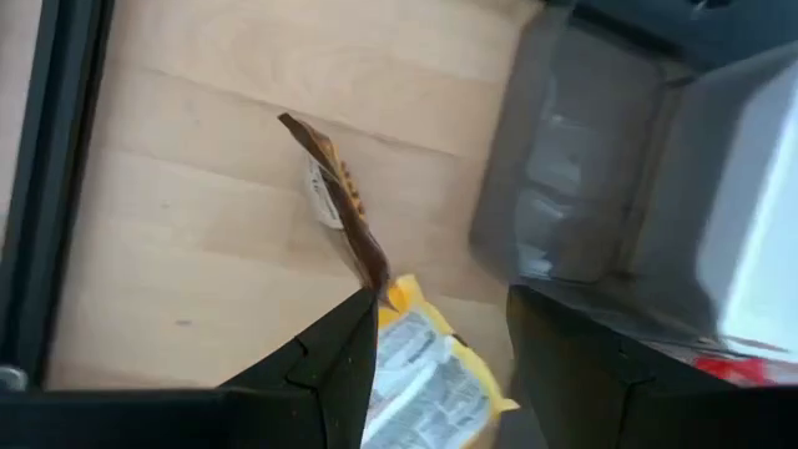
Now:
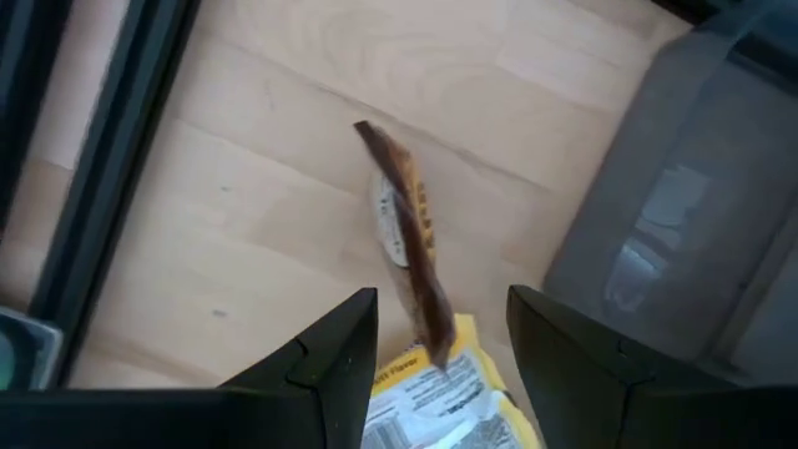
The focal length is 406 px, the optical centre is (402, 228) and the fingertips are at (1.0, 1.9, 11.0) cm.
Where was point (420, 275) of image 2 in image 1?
[356, 235]
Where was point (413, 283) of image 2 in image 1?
[350, 241]
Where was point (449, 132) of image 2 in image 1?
[362, 120]
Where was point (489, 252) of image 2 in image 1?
[417, 218]
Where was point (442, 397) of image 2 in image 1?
[401, 350]
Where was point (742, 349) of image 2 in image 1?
[634, 261]
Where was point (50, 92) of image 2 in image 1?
out of view
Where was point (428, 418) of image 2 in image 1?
[394, 371]
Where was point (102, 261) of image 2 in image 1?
[52, 293]
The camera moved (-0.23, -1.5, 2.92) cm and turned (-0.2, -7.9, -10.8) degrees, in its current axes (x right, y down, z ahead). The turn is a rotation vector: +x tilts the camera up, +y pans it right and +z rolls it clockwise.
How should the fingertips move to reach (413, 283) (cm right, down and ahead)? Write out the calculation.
Same point in image 1: (350, 241)
Lens distortion: small
With the camera's turn undone = (350, 241) rotated by (0.2, 7.9, 10.8) degrees = (405, 235)
Disparity in y = 235 - 283 = -48 px
Pixels from centre = 235 - 228 = 7 px
Depth = (focal length × move down - pixels from centre × move ahead) / disparity = (406 × (-1.5) - 7 × 2.92) / (-48) = (-609 - 20.44) / (-48) = -629.44 / (-48) = 13.1 cm
Right of the camera = (x - centre x) × depth / focal length = (413 - 402) × 13.1 / 406 = 0.4 cm
Down from the camera = (y - centre y) × depth / focal length = (283 - 228) × 13.1 / 406 = 1.8 cm
From the fingertips = (right, down, depth) - fingertips = (0.4, 1.8, 13.1) - (1.0, 1.9, 11.0) = (-0.6, -0.1, 2.1) cm
Between the fingers? no
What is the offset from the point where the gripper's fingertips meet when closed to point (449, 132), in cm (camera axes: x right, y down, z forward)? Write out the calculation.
Same point in image 1: (362, 120)
Lens distortion: small
With the camera's turn undone = (362, 120) rotated by (0.2, 7.9, 10.8) degrees = (439, 118)
Disparity in y = 118 - 132 = -14 px
Pixels from centre = 118 - 228 = -110 px
Depth = (focal length × move down - pixels from centre × move ahead) / disparity = (406 × (-1.5) - (-110) × 2.92) / (-14) = (-609 - (-321.2)) / (-14) = -287.8 / (-14) = 20.6 cm
Right of the camera = (x - centre x) × depth / focal length = (449 - 402) × 20.6 / 406 = 2.4 cm
Down from the camera = (y - centre y) × depth / focal length = (132 - 228) × 20.6 / 406 = -4.9 cm
From the fingertips = (right, down, depth) - fingertips = (2.4, -4.9, 20.6) - (1.0, 1.9, 11.0) = (1.4, -6.8, 9.6) cm
Between the fingers? no
